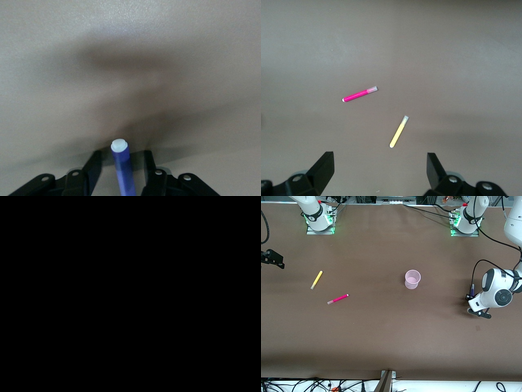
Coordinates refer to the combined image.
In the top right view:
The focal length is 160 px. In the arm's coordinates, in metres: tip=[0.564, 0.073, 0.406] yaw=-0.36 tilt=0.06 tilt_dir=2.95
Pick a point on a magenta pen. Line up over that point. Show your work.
Magenta pen: pixel (360, 94)
Going straight down, the gripper lands at: (395, 100)
Error right in the picture ≈ -0.124 m
Error up in the picture ≈ 0.024 m
Picture right, in the arm's axes = (cos(yaw), sin(yaw)) = (cos(-0.36), sin(-0.36)) = (0.936, -0.352)
Picture up, in the arm's axes = (-sin(yaw), cos(yaw)) = (0.352, 0.936)
Move = error right · picture right + error up · picture up = -0.124 · (0.936, -0.352) + 0.024 · (0.352, 0.936) = (-0.108, 0.066) m
Goal = tip + move = (0.564, 0.073) + (-0.108, 0.066) = (0.456, 0.139) m
Length of the move = √((-0.108)² + 0.066²) = 0.127 m
Lined up before moving (within 0.02 m)? 0.127 ≥ 0.02, so no
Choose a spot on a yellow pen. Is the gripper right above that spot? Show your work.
Yellow pen: pixel (398, 132)
Going straight down, the gripper lands at: (395, 100)
Error right in the picture ≈ 0.013 m
Error up in the picture ≈ -0.117 m
Picture right, in the arm's axes = (cos(yaw), sin(yaw)) = (cos(-0.36), sin(-0.36)) = (0.936, -0.352)
Picture up, in the arm's axes = (-sin(yaw), cos(yaw)) = (0.352, 0.936)
Move = error right · picture right + error up · picture up = 0.013 · (0.936, -0.352) + (-0.117) · (0.352, 0.936) = (-0.029, -0.114) m
Goal = tip + move = (0.564, 0.073) + (-0.029, -0.114) = (0.535, -0.041) m
Length of the move = √((-0.029)² + (-0.114)²) = 0.118 m
Lined up (within 0.02 m)? 0.118 ≥ 0.02, so no
